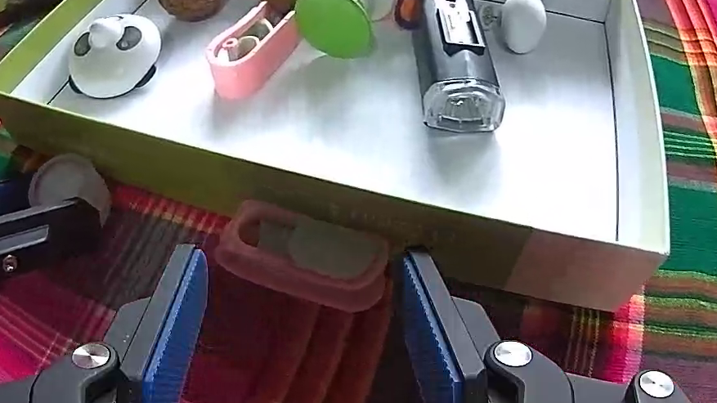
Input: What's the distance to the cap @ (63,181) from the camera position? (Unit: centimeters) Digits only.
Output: 16.1
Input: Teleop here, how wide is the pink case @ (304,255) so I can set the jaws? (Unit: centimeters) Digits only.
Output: 2.2
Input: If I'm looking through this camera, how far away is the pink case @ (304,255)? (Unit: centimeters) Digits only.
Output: 12.9
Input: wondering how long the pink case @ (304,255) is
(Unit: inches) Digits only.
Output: 1.8
